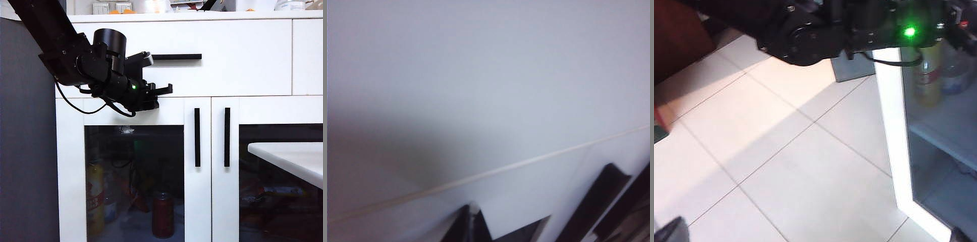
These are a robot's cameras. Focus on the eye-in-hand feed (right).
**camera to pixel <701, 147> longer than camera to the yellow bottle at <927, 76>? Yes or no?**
Yes.

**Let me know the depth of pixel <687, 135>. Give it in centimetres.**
~166.0 centimetres.

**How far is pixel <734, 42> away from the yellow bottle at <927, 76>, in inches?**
~64.6 inches.

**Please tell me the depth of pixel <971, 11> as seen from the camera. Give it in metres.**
~0.363 metres.

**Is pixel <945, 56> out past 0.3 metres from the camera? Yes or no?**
Yes.

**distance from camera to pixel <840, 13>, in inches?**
~13.4 inches.

